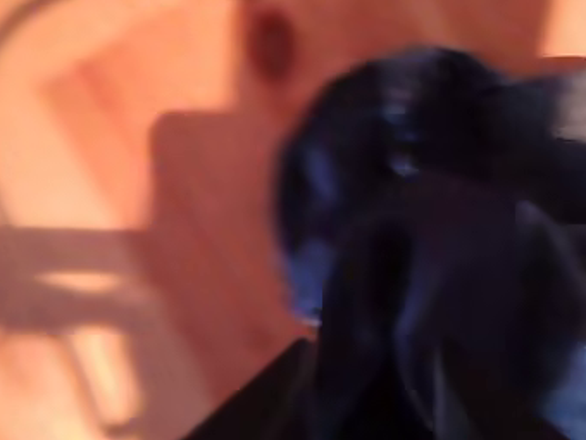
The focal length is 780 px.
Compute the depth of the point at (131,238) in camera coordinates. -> I'd say 193 mm.
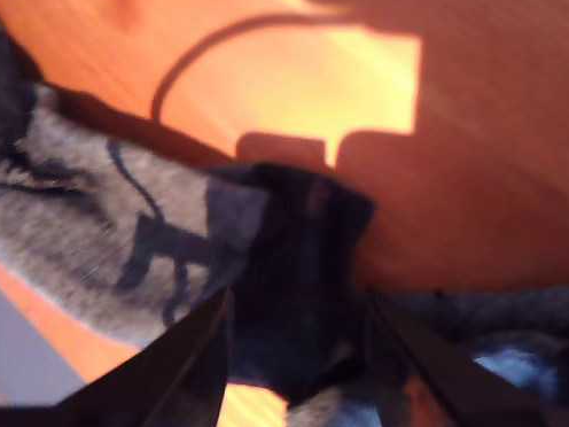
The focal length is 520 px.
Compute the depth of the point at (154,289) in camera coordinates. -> I'd say 159 mm.
